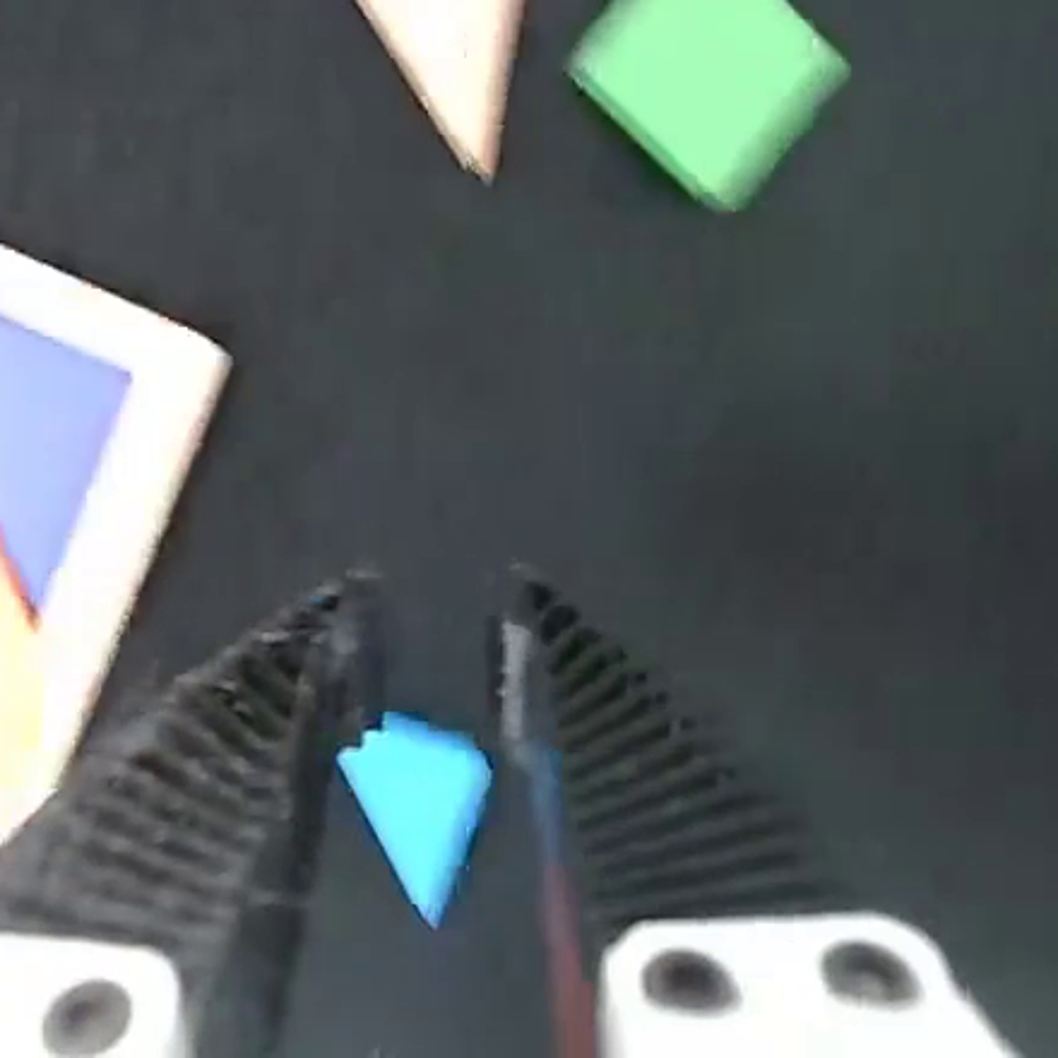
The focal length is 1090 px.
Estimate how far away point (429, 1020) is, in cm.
22.6
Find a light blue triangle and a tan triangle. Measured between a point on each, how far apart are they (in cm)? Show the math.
Light blue triangle: pixel (417, 809), depth ≈ 21.1 cm
Tan triangle: pixel (434, 20), depth ≈ 20.6 cm
Difference across the image ≈ 15.0 cm
Depth difference = 21.1 - 20.6 = 0.5 cm
Distance = sqrt(difference across the image^2 + depth difference^2) = sqrt(15.0^2 + 0.5^2) = 15.0 cm
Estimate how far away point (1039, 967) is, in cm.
24.6
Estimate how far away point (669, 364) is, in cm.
21.9
